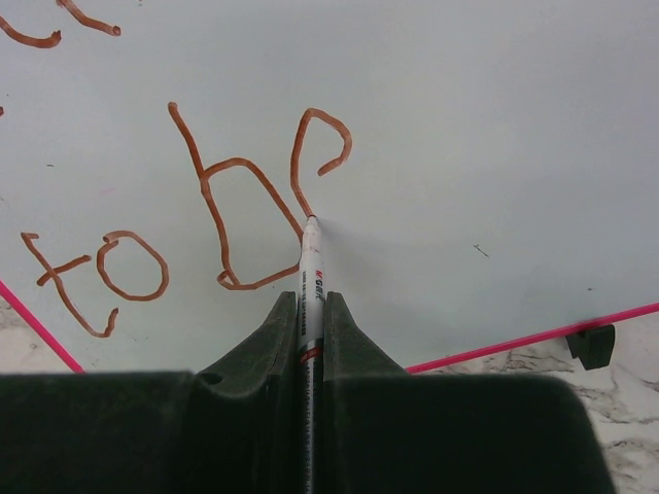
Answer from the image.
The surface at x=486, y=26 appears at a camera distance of 5.7in.
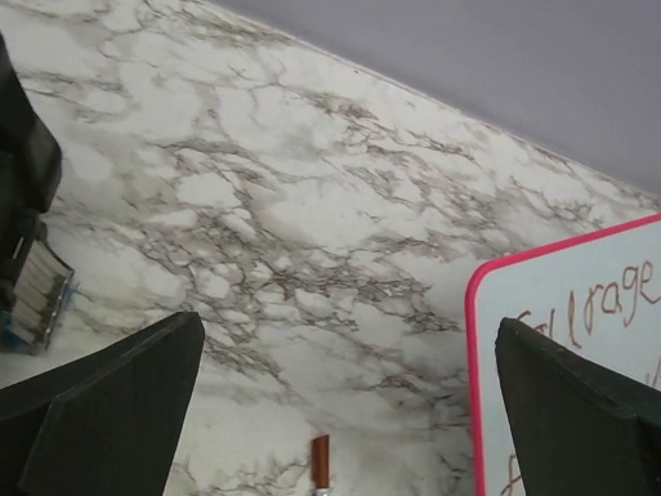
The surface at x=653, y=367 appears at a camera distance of 18.2in.
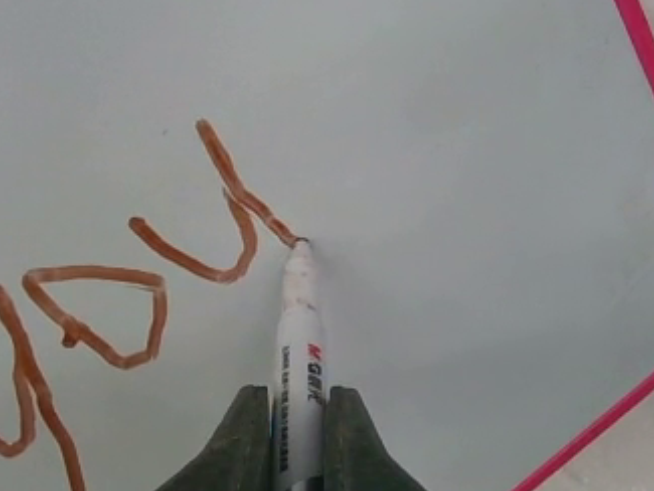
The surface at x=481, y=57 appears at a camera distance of 7.7in.
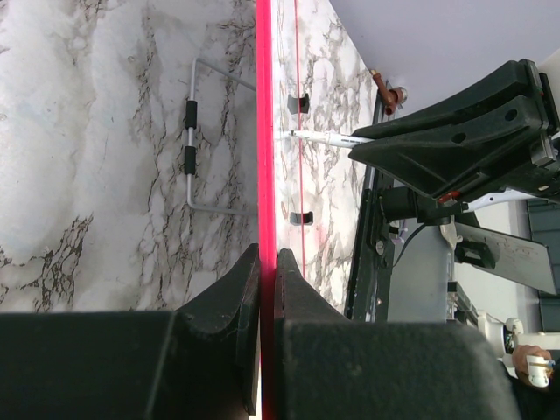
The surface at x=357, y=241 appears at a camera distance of 22.7in.
